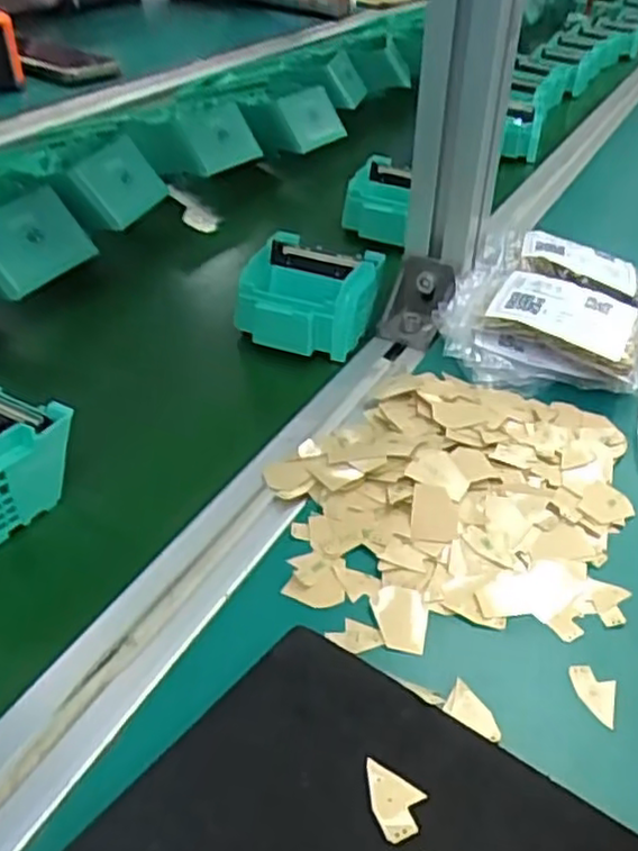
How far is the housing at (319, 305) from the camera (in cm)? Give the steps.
Edges: (239, 278), (375, 308)
Actual size ≈ 8.6 cm
Apparent size = √((375 − 239)² + (308 − 278)²) = 139 px
Focal length ≈ 760 px
Distance = focal length × actual size / apparent size = 760 × 8.6 / 139 = 47.0 cm
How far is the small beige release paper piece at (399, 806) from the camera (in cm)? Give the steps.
Edges: (368, 758), (397, 844)
Actual size ≈ 2.9 cm
Apparent size = √((397 − 368)² + (844 − 758)²) = 91 px
Distance = focal length × actual size / apparent size = 760 × 2.9 / 91 = 24.2 cm
